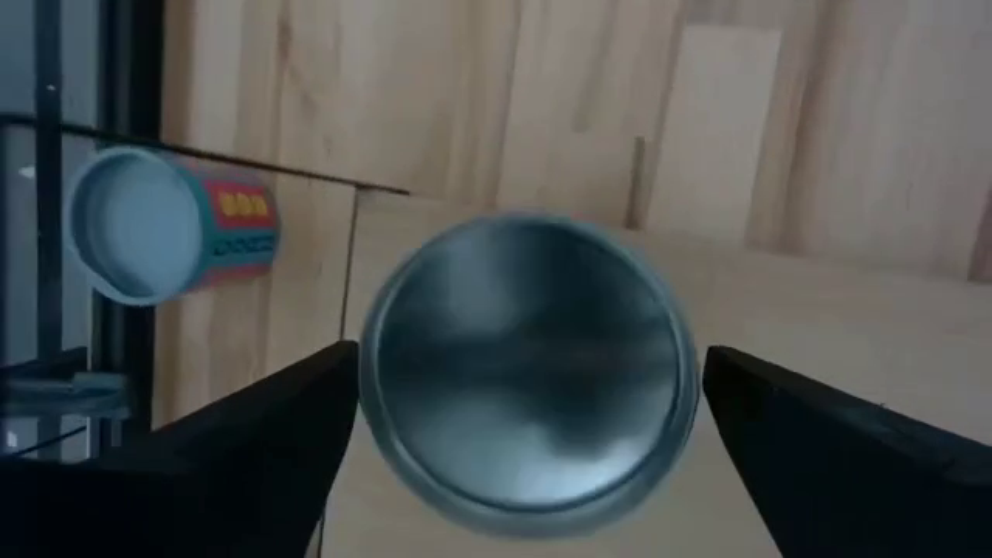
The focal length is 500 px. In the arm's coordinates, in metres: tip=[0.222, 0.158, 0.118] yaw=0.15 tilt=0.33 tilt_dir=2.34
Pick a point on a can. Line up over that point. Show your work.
Can: pixel (527, 372)
Going straight down, the gripper lands at: (545, 371)
Offset right in the picture ≈ -0.003 m
Offset up in the picture ≈ 0.003 m
Picture right, in the arm's axes = (cos(yaw), sin(yaw)) = (cos(0.15), sin(0.15)) = (0.989, 0.149)
Picture up, in the arm's axes = (-sin(yaw), cos(yaw)) = (-0.149, 0.989)
Move = offset right · picture right + offset up · picture up = -0.003 · (0.989, 0.149) + 0.003 · (-0.149, 0.989) = (-0.003, 0.003) m
Target = tip + move = (0.222, 0.158) + (-0.003, 0.003) = (0.219, 0.161) m
Distance to move = √((-0.003)² + 0.003²) = 0.004 m
Lined up already (within 0.02 m)? 0.004 < 0.02, so yes
